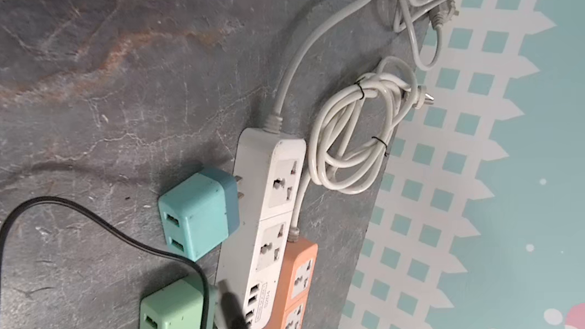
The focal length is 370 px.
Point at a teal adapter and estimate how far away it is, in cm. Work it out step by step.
Pixel: (196, 214)
Edges: (165, 237), (237, 189)
Size in the image = sqrt((237 - 165)^2 + (237 - 189)^2) = 87 px
Actual size ≈ 5.2 cm
Distance from the camera = focal length * actual size / size in the image = 370 * 5.2 / 87 = 22.1 cm
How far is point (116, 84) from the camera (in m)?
0.18
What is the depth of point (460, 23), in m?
0.60
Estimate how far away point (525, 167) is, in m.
0.55
